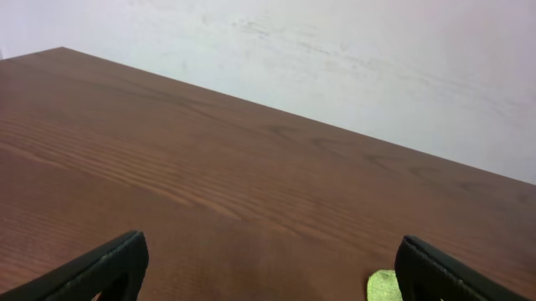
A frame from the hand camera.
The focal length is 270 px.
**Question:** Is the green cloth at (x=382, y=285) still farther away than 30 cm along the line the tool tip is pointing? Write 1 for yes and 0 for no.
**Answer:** 0

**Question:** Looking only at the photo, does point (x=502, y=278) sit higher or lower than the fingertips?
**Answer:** In the photo, point (x=502, y=278) appears lower than the fingertips.

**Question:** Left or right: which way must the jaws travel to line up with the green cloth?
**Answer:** Right for the green cloth.

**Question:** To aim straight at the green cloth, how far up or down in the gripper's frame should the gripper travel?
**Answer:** That's 18.8 cm down, gripper frame.

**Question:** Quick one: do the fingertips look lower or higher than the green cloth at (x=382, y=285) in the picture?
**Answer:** In the picture, the fingertips appear higher than the green cloth at (x=382, y=285).

